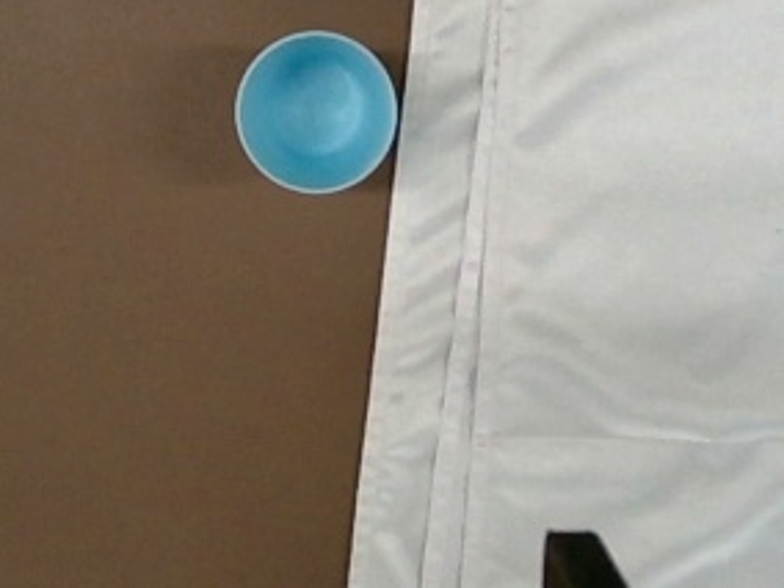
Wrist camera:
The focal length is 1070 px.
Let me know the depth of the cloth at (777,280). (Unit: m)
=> about 0.593 m
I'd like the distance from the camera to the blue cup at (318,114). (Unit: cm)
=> about 58.5 cm
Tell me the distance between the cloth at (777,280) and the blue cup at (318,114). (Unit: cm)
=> about 27.1 cm
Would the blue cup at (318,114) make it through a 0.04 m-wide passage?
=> nope
